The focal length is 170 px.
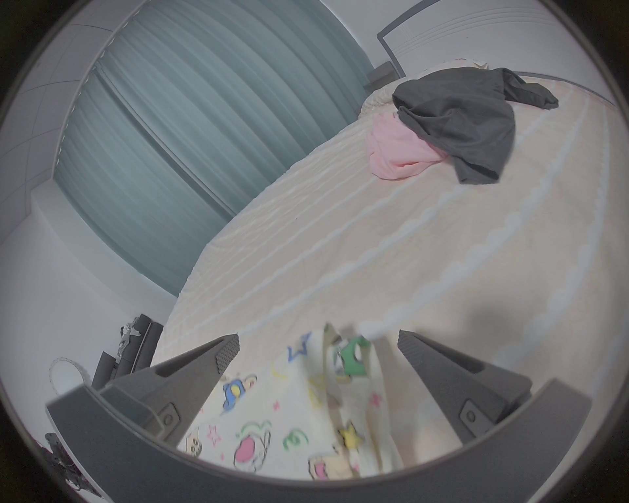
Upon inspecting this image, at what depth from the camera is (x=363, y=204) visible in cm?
26.1

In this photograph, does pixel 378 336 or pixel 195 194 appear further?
pixel 195 194

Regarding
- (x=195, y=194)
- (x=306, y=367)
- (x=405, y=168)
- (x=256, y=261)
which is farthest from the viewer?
(x=195, y=194)

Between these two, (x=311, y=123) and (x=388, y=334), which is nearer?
(x=388, y=334)

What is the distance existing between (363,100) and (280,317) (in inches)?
67.20

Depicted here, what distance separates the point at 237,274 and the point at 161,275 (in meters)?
2.106

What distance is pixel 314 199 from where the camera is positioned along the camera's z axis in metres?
0.400

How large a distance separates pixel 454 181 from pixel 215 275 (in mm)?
651

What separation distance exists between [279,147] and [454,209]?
53.16 inches

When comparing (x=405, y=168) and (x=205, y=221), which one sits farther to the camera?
(x=205, y=221)

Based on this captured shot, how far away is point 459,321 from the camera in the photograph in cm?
9.4

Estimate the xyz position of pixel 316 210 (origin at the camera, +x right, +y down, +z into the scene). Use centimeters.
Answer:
(0.5, -8.8, 35.2)

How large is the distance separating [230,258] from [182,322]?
0.288 metres

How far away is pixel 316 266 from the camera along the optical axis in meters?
0.232

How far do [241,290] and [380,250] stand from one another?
28.3cm

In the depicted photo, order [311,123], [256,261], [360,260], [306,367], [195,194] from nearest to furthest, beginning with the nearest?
[306,367], [360,260], [256,261], [311,123], [195,194]

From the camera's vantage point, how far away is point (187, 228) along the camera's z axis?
55.14 inches

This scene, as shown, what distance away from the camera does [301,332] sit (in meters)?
0.177

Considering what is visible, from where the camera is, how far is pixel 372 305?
0.485 ft

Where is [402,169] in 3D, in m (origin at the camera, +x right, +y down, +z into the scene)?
(0.136, -0.128, 0.229)

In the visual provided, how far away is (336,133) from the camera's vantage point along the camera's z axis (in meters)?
1.172

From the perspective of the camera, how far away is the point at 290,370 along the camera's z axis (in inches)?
4.19

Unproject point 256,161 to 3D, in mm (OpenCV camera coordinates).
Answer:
(-460, -717, 1209)
